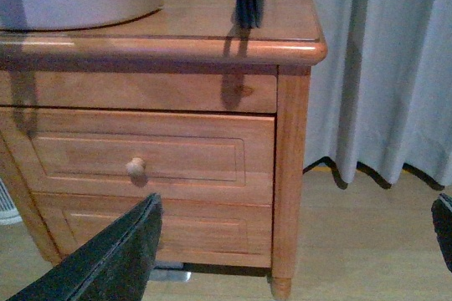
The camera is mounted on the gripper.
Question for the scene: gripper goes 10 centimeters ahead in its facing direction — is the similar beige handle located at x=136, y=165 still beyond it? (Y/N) Y.
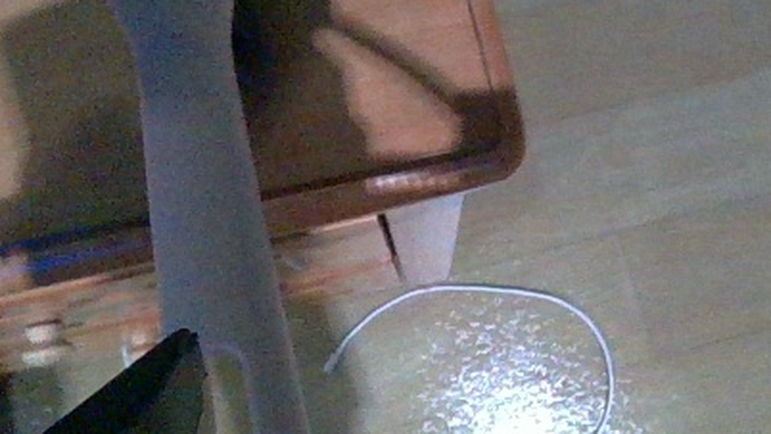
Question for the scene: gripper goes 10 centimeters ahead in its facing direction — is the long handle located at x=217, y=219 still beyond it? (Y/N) N.
